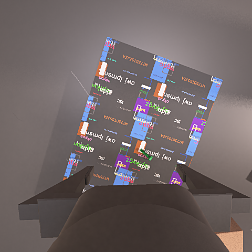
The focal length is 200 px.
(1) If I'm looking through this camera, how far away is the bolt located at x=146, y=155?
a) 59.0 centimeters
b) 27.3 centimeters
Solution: b
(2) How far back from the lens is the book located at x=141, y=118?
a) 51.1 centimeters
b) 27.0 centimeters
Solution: b
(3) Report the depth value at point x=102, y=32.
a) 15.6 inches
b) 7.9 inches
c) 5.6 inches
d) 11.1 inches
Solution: d
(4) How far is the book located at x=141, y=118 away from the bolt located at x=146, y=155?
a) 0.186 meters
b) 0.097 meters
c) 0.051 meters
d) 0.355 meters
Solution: c
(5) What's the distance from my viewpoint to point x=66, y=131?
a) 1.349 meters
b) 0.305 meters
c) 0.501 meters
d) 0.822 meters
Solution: b
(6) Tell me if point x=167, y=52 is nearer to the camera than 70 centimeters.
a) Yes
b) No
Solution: a
